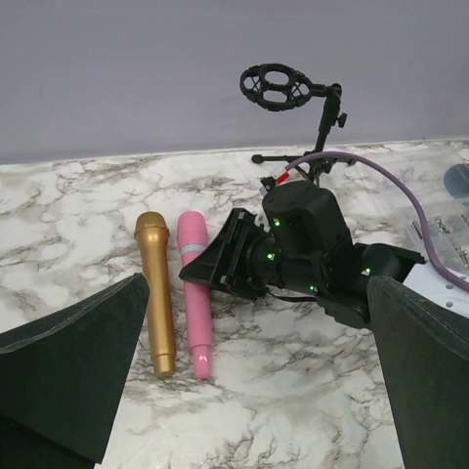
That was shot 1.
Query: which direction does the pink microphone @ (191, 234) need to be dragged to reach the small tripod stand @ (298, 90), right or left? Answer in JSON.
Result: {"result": "right"}
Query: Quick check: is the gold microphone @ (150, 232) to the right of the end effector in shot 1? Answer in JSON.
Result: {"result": false}
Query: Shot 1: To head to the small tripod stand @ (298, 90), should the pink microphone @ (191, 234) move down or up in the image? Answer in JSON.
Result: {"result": "up"}
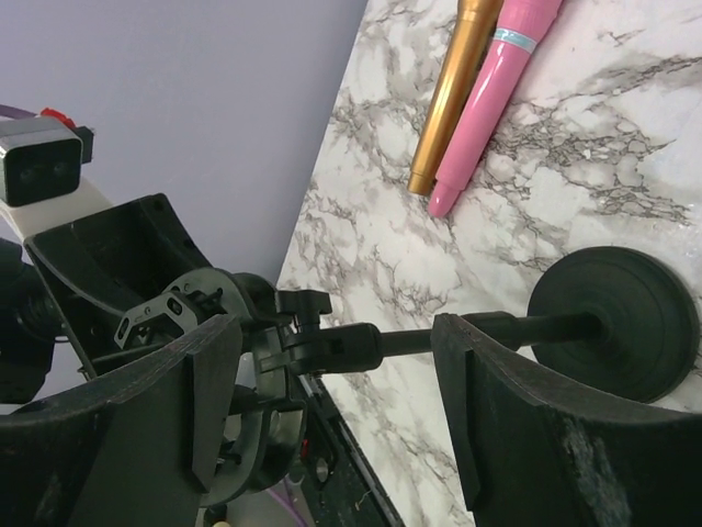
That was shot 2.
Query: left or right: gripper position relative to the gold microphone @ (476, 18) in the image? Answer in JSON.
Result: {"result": "left"}
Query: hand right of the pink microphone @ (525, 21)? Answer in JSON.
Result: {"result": false}
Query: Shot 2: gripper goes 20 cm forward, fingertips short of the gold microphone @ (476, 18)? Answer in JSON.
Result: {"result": true}
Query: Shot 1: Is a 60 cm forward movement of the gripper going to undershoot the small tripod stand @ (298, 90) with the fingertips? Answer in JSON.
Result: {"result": false}
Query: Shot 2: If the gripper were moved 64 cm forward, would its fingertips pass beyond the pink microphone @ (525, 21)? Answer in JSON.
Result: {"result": true}
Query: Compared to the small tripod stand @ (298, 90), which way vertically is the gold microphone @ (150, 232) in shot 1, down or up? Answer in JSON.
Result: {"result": "down"}
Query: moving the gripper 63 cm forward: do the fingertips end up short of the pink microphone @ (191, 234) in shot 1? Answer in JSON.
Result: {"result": false}
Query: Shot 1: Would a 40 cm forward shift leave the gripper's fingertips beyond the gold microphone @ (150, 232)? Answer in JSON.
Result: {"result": true}
